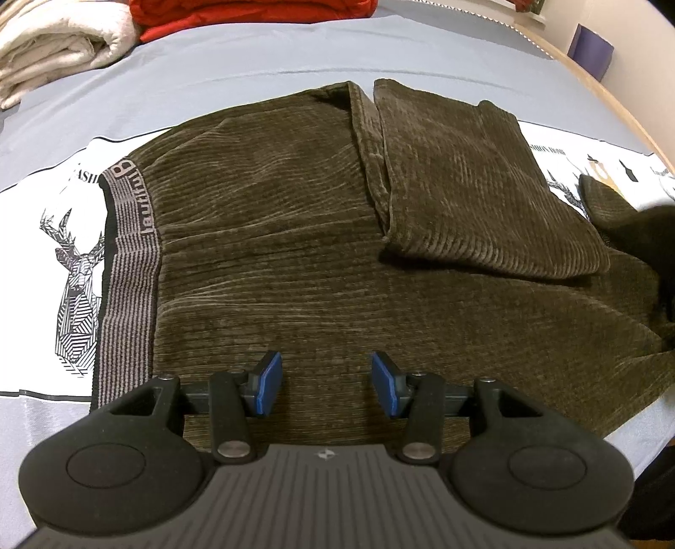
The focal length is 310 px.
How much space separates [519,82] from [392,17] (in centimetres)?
36.6

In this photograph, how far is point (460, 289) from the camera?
224mm

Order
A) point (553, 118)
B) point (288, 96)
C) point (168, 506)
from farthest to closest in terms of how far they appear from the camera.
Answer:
point (553, 118), point (288, 96), point (168, 506)

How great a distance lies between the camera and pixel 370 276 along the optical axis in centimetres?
22.3

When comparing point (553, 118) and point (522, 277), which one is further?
point (553, 118)

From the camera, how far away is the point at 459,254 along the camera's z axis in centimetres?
21.1

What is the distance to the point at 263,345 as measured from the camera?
0.195 metres

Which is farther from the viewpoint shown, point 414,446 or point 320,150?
point 320,150

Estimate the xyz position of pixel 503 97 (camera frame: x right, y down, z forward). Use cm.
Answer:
(32.1, -34.2, 44.4)

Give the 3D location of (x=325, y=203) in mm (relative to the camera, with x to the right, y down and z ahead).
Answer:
(-4, -64, 249)

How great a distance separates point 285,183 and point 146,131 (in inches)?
9.42

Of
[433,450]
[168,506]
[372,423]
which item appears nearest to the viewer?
[168,506]

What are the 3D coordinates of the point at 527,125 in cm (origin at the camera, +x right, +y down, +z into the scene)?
(33.4, -26.6, 40.7)

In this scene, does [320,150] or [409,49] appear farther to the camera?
[409,49]

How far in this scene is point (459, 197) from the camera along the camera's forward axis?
9.01 inches

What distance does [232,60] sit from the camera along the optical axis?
424 mm

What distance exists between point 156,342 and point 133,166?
0.189m

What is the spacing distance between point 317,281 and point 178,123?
298 mm

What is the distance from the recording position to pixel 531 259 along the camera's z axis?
219mm

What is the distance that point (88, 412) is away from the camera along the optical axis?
0.172 metres

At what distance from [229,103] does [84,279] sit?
28.6 centimetres

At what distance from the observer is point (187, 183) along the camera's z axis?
255 mm

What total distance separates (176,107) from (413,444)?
0.469m
